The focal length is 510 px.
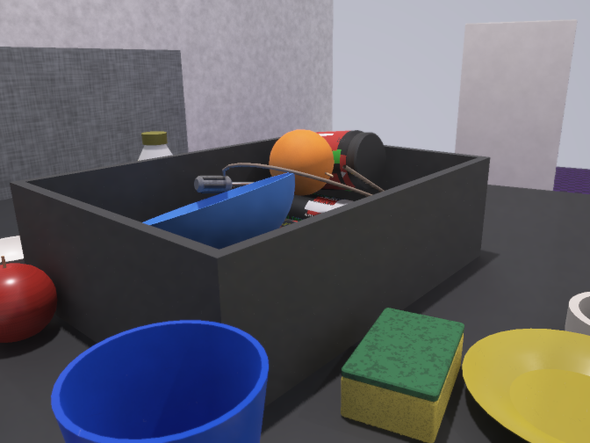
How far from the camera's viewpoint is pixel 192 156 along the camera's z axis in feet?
2.030

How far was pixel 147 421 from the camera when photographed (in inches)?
10.35

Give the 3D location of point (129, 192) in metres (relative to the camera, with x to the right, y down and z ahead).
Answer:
(-0.183, -0.032, 0.565)

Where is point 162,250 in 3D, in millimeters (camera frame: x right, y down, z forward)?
(-85, 18, 326)

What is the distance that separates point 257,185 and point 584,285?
1.189 feet

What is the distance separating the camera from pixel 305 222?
349mm

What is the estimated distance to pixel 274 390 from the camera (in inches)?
13.89

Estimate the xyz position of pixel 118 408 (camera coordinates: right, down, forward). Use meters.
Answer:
(-0.087, 0.091, 0.250)

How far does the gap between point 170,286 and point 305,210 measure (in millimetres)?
318

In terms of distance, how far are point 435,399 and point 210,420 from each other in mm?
133

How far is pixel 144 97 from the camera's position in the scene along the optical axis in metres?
1.141

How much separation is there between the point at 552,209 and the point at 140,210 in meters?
0.618

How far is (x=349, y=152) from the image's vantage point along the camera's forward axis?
23.00 inches

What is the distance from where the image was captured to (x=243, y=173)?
2.254ft

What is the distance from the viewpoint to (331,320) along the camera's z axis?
390 mm

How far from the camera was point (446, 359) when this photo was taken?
334 mm

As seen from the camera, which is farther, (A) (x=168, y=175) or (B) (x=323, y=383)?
(A) (x=168, y=175)

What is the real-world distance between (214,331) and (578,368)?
283 mm

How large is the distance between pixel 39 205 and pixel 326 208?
309 millimetres
